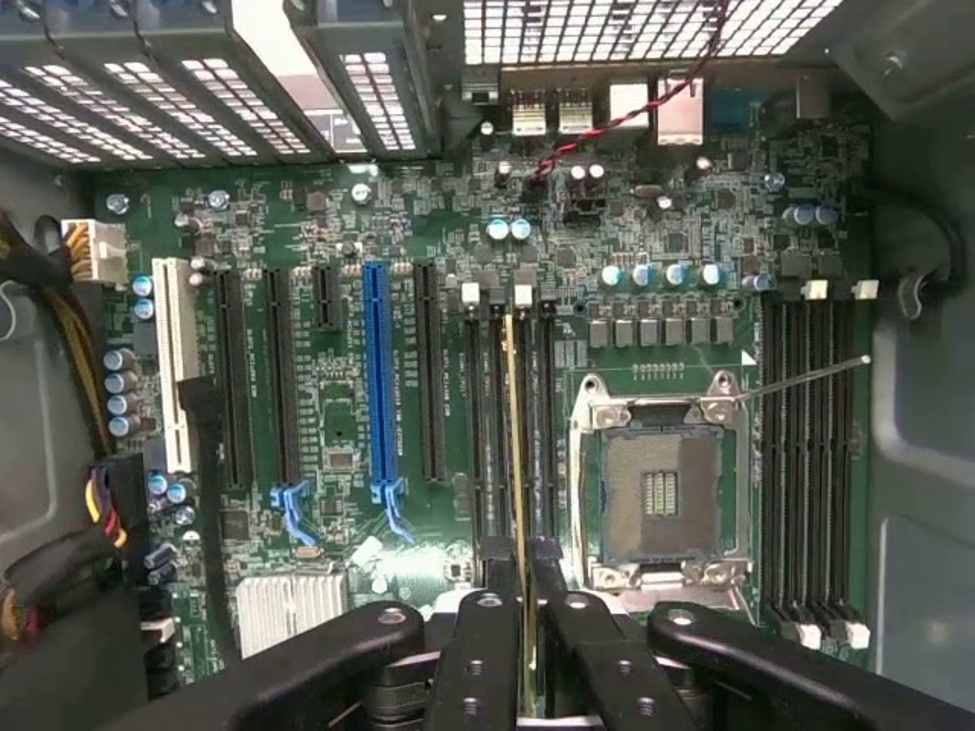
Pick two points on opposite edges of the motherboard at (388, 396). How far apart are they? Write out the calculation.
True span ≈ 31.8 cm
Opposite edges: (111, 407), (869, 378)
Span in the image = √((869 − 111)² + (407 − 378)²) = 759 px
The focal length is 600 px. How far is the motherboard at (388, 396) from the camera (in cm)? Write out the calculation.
Distance from the camera = focal length × true span ÷ span in the image = 600 × 31.8 ÷ 759 = 25.1 cm
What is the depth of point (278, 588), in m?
0.253
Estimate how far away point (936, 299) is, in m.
0.222
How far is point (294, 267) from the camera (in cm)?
24.9
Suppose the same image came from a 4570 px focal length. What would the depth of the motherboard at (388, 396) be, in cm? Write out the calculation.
Distance from the camera = focal length × true span ÷ span in the image = 4570 × 31.8 ÷ 759 = 191.5 cm
